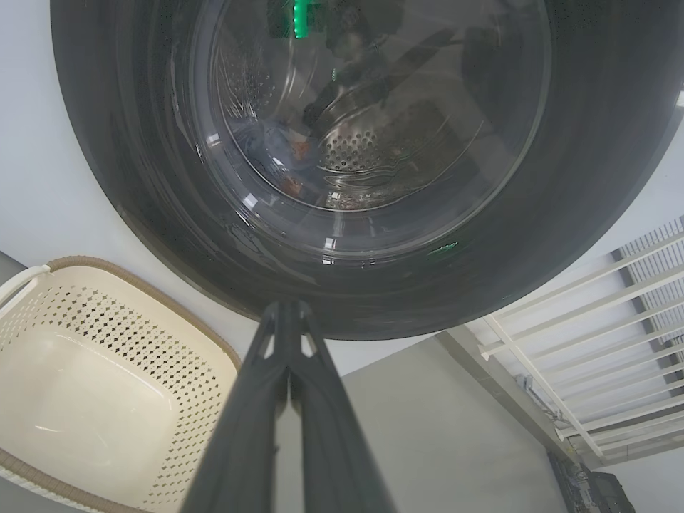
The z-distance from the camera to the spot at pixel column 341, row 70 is 31.6cm.
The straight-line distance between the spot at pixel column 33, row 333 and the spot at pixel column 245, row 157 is 34.8cm.
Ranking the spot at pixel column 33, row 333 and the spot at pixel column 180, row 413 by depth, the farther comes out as the spot at pixel column 180, row 413.
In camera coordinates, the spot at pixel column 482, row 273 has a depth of 36.3cm.
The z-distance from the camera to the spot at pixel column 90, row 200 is 34.9cm.
